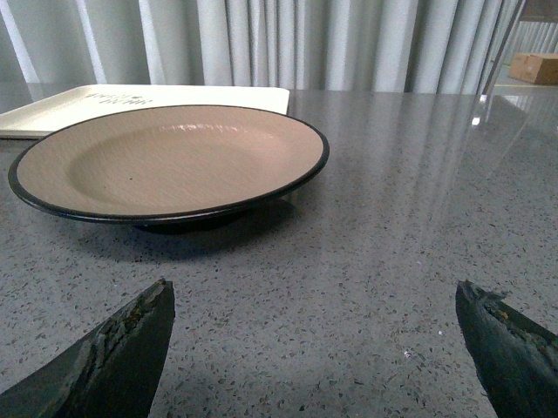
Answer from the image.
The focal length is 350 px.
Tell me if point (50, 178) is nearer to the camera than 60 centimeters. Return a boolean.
true
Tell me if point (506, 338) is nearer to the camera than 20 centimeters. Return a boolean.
true
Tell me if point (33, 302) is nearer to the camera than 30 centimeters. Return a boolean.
true
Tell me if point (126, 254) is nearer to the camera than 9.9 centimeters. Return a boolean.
false
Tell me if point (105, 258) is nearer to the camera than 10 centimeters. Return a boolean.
false
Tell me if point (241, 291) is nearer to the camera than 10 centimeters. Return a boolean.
false
